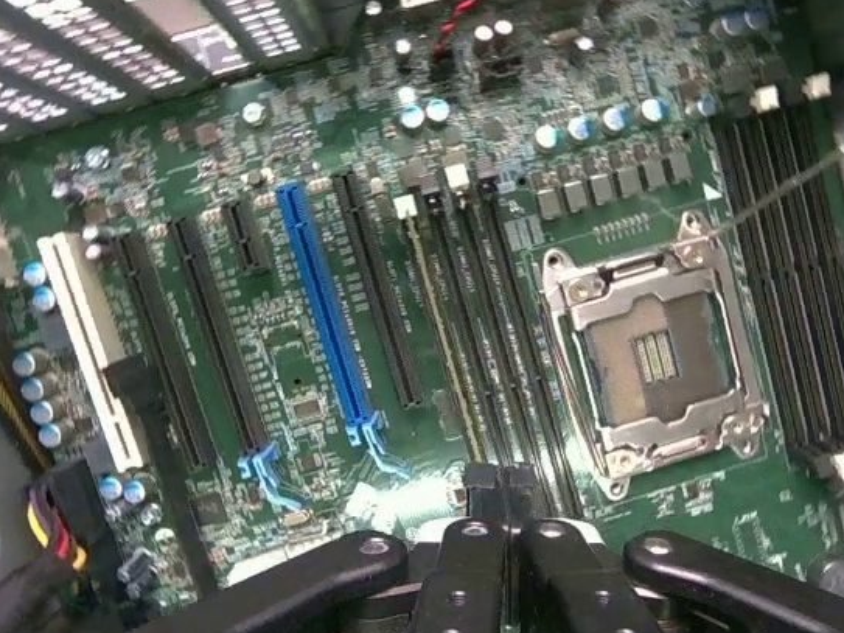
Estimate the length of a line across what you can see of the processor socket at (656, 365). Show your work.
Actual span ≈ 8.3 cm
Opposite edges: (626, 256), (682, 458)
Span in the image = √((682 − 626)² + (458 − 256)²) = 210 px
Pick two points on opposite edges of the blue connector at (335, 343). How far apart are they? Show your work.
Actual span ≈ 10.7 cm
Opposite edges: (278, 189), (383, 470)
Span in the image = √((383 − 278)² + (470 − 189)²) = 300 px
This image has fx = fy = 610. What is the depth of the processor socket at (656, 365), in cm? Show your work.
Depth = focal length × actual span ÷ span in the image = 610 × 8.3 ÷ 210 = 24.1 cm
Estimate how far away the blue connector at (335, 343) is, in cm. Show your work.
Depth = focal length × actual span ÷ span in the image = 610 × 10.7 ÷ 300 = 21.8 cm
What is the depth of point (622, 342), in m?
0.237
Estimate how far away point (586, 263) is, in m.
0.236
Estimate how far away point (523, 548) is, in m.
0.110
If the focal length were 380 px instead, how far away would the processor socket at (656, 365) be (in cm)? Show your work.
Depth = focal length × actual span ÷ span in the image = 380 × 8.3 ÷ 210 = 15.0 cm
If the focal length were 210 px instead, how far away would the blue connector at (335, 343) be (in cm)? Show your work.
Depth = focal length × actual span ÷ span in the image = 210 × 10.7 ÷ 300 = 7.5 cm
